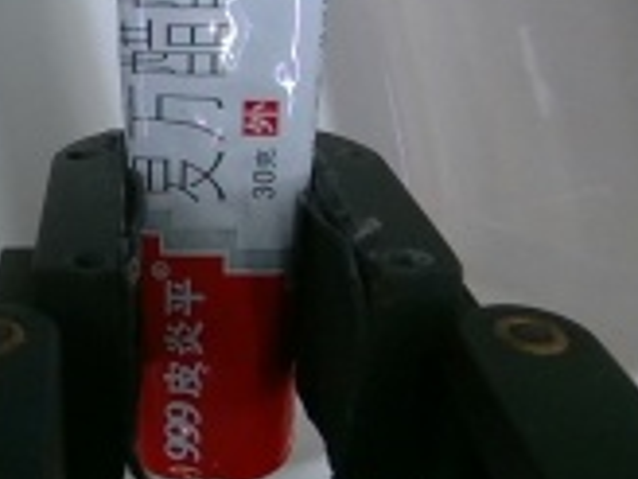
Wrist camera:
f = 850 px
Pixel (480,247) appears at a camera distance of 0.278 meters.
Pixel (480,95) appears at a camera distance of 0.271 meters.
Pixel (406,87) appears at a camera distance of 0.266 meters.
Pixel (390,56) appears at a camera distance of 0.264 meters.
